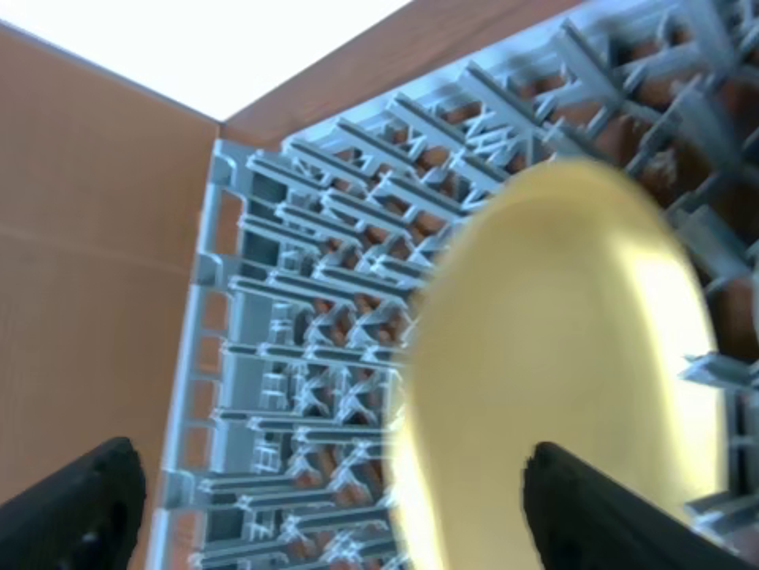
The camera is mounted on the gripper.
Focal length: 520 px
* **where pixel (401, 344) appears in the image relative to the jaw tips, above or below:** above
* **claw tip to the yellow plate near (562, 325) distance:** 0.152 meters
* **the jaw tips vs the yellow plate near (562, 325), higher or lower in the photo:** lower
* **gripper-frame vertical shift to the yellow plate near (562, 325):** 0.036 meters down
